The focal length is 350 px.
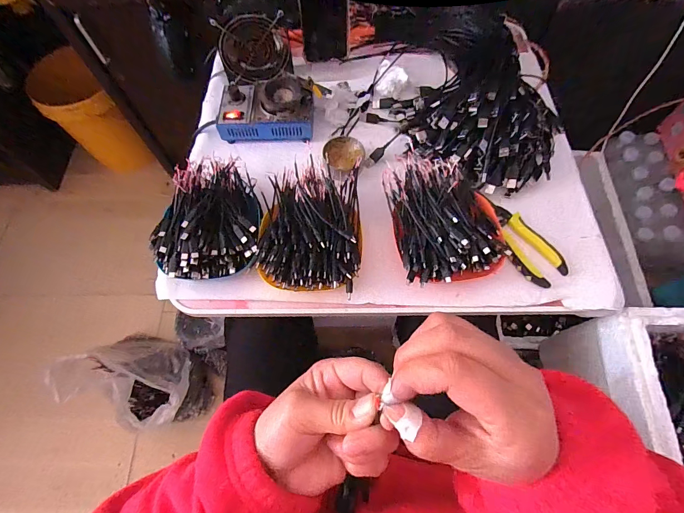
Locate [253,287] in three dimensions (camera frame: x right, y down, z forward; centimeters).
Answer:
(-11.6, 4.1, 44.8)

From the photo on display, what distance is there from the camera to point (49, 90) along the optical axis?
102.6 centimetres

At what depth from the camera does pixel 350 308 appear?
45.1cm

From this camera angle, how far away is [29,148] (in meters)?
1.138

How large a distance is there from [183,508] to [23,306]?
1.215 meters

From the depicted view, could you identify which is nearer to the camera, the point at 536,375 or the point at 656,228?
the point at 536,375

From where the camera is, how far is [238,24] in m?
0.557

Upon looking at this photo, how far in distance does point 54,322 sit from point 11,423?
12.68 inches

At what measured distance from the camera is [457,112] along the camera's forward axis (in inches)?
20.03

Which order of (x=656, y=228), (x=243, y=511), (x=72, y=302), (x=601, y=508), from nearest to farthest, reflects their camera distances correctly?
(x=601, y=508), (x=243, y=511), (x=656, y=228), (x=72, y=302)

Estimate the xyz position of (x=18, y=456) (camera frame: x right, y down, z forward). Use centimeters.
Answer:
(-85.0, 52.5, 86.7)

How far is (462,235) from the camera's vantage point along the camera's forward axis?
0.433m

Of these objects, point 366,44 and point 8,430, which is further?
point 8,430

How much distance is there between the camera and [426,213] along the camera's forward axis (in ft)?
1.482

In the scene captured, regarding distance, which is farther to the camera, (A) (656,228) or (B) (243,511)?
(A) (656,228)

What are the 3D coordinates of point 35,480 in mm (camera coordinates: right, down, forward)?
(-799, 583, 860)

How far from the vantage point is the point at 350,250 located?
17.16 inches

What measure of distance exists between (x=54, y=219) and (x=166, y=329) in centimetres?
60.0

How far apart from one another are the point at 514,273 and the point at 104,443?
1027 mm

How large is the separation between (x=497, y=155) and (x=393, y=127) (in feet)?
0.567

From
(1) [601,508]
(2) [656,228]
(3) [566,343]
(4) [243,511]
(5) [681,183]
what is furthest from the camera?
(2) [656,228]

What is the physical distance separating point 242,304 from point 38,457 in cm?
90.8

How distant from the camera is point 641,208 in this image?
2.713 feet
